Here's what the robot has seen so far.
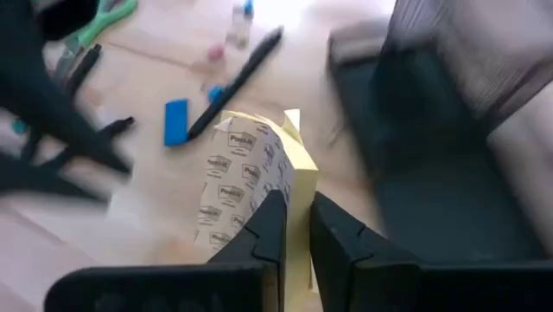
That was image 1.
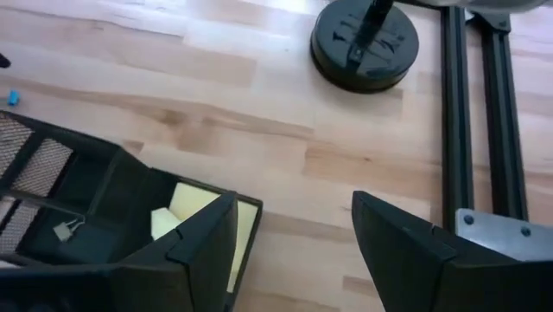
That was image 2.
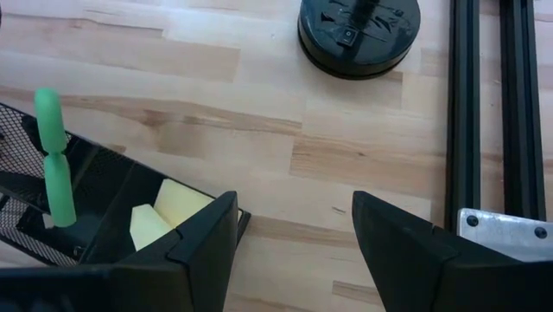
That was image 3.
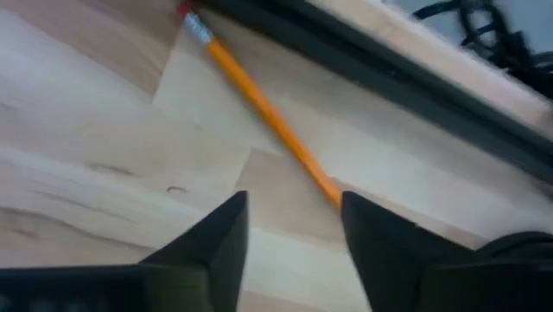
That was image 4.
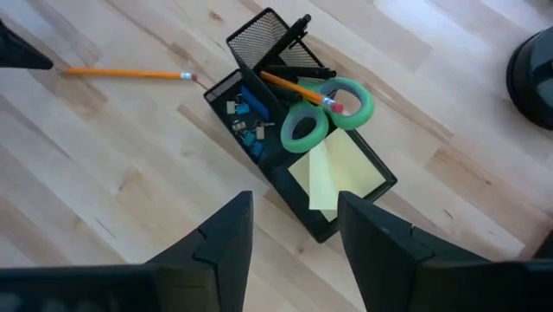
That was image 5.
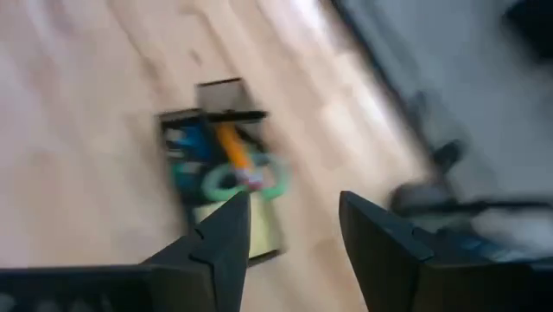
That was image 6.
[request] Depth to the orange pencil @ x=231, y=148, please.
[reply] It's about 0.285 m away.
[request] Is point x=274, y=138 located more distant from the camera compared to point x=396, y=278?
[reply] yes
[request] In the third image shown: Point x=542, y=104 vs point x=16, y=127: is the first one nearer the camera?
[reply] no
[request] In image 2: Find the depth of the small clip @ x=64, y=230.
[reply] 0.265 m or so.
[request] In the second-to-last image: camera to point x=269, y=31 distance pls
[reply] About 0.268 m from the camera.
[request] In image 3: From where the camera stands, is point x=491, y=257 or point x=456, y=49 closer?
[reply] point x=491, y=257
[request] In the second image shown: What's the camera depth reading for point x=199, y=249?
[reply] The camera is 0.063 m from point x=199, y=249.
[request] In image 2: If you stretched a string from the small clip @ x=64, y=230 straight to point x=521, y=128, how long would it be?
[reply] My estimate is 0.508 m.
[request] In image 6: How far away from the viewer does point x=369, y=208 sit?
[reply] Somewhere near 0.088 m.
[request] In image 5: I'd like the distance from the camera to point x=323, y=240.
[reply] About 0.297 m from the camera.
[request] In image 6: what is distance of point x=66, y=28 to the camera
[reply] That's 0.365 m.
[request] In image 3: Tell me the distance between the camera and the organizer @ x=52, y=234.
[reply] The organizer @ x=52, y=234 sits about 0.269 m away.
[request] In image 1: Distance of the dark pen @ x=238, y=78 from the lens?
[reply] It's about 0.263 m away.
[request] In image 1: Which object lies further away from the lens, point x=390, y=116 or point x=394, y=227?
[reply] Point x=390, y=116, by depth.
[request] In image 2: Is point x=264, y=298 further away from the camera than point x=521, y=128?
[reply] no
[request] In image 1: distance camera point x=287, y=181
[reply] It's 0.093 m away.
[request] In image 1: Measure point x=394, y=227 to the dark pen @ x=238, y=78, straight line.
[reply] Best guess: 0.183 m.
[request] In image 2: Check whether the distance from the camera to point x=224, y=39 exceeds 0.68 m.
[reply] no
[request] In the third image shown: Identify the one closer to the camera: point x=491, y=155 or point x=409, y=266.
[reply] Point x=409, y=266, by the look of it.
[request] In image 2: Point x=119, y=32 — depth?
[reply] Point x=119, y=32 sits about 0.348 m away.
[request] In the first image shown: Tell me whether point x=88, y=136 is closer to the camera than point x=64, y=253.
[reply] yes
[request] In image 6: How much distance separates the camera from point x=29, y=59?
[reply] 0.343 m.
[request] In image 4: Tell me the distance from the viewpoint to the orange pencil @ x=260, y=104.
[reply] Depth: 0.146 m.
